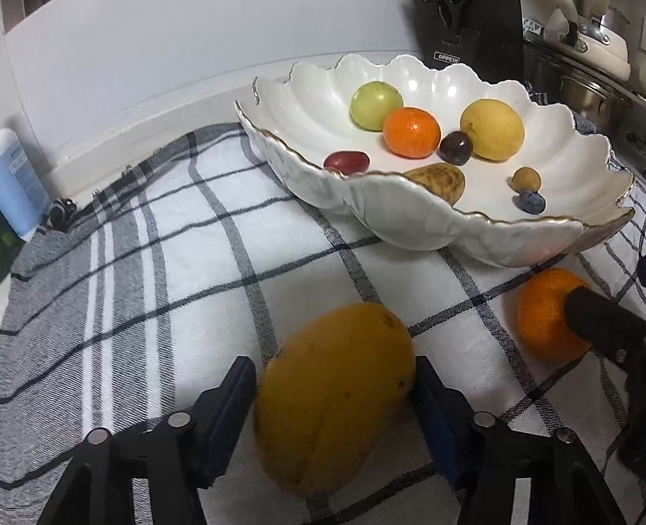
the mango at <335, 398> observed depth ... 8 centimetres
distance from camera to the orange at <549, 315> ... 10 centimetres
range the orange at <549, 315> to the spot at pixel <130, 253> ... 25 centimetres
farther of the spot at pixel <127, 419> and the spot at pixel <130, 253> ... The spot at pixel <130, 253>
the checked cloth at <162, 265> / the mango at <335, 398> distance ... 14 centimetres
